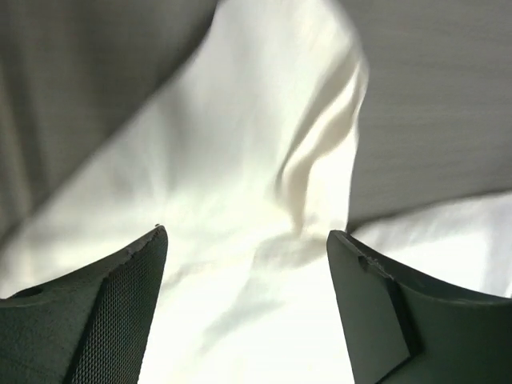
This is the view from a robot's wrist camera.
**To center the gripper on the cloth at (456, 242), go left or right?**
Right.

**What's the range from the camera to the cloth at (456, 242)? Roughly is fine.**
37 centimeters.

**I'd like the distance from the camera to the fabric at (235, 159). Roughly is fine.**
18 centimeters.

